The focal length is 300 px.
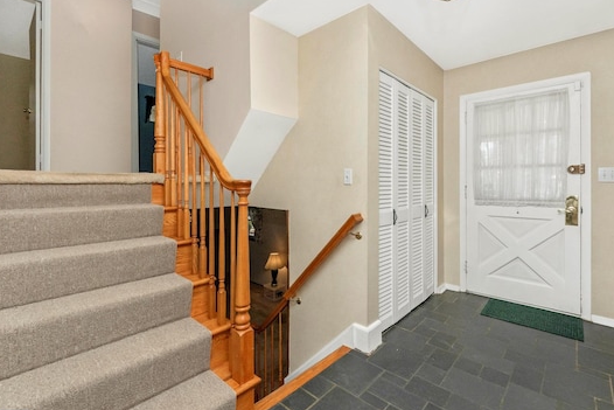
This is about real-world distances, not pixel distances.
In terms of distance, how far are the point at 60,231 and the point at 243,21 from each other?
1967 millimetres

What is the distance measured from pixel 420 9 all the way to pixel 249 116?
1563 millimetres

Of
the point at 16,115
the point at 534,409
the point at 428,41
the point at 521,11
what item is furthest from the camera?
the point at 16,115

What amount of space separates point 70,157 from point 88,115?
506mm

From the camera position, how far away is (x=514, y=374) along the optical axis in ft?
6.39

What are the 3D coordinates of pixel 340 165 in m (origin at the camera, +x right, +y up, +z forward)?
(0.27, 0.32, 2.40)

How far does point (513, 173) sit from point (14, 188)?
3.84 m

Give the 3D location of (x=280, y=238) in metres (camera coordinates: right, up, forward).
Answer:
(-0.25, -0.33, 3.07)

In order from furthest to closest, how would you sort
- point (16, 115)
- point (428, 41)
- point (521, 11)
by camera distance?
1. point (16, 115)
2. point (428, 41)
3. point (521, 11)

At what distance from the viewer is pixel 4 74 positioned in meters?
3.56

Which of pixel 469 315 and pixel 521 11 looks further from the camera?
pixel 469 315

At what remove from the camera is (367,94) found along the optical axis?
2.18 m

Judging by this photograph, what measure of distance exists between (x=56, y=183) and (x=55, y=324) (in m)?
0.90

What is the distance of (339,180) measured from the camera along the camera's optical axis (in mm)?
2421

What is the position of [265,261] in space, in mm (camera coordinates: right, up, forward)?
(-467, -636, 3602)

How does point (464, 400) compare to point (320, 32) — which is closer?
point (464, 400)

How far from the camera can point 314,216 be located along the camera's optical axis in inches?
104

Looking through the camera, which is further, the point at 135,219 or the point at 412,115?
the point at 412,115

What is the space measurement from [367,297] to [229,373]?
105 centimetres

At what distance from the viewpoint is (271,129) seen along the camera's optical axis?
107 inches

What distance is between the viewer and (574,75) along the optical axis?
252 centimetres

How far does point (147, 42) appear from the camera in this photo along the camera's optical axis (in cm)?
415

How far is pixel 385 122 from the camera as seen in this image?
2.42 meters
